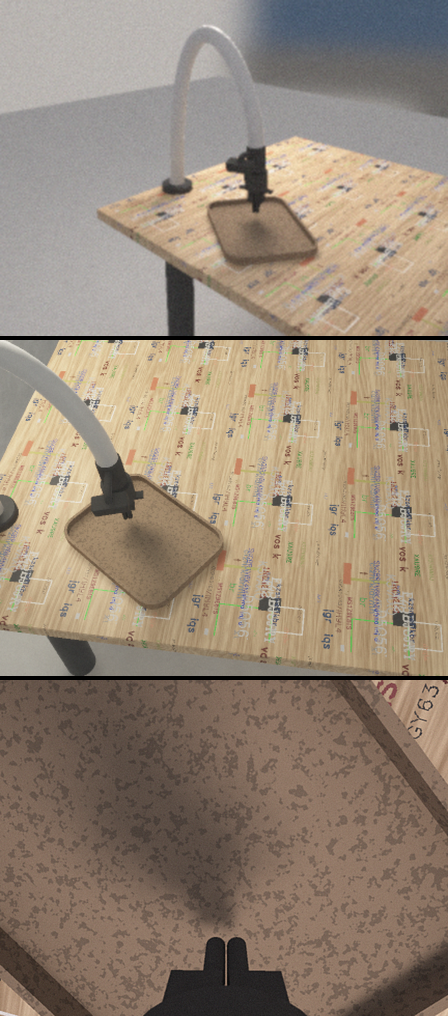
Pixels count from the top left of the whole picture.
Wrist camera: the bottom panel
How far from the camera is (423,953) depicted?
0.166 meters

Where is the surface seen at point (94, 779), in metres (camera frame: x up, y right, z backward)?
(0.032, -0.061, -0.155)

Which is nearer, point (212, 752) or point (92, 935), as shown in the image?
point (212, 752)

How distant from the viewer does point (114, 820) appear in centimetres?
15.9

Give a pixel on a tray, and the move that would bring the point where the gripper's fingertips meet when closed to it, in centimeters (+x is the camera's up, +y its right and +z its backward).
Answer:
(219, 843), offset (5.0, -0.3, -0.6)

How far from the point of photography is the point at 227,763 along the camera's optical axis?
0.150m

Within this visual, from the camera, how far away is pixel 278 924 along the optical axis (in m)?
0.167

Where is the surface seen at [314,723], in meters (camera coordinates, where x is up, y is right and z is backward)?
(0.054, 0.040, -0.145)

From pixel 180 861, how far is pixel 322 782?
0.252 ft

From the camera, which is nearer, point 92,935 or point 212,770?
point 212,770

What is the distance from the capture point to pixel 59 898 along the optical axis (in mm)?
170

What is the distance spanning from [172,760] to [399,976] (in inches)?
6.16

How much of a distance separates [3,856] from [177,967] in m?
0.105

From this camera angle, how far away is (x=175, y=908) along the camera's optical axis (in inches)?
6.61

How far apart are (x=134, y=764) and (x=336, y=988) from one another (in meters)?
0.152

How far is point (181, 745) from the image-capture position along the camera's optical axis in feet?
0.491

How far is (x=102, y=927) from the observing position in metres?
0.173
